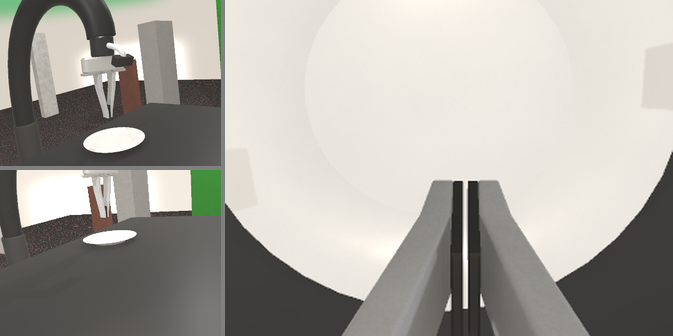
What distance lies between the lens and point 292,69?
8.34 inches

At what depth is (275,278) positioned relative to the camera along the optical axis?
25.6 cm

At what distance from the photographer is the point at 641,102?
0.701 feet

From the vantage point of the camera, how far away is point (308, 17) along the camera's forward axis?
0.669ft

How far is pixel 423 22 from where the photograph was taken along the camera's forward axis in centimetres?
20.8

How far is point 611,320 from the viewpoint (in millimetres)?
271

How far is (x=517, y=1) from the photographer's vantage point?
20.6cm

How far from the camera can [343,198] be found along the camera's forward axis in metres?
0.234

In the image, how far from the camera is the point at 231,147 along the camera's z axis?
0.216m
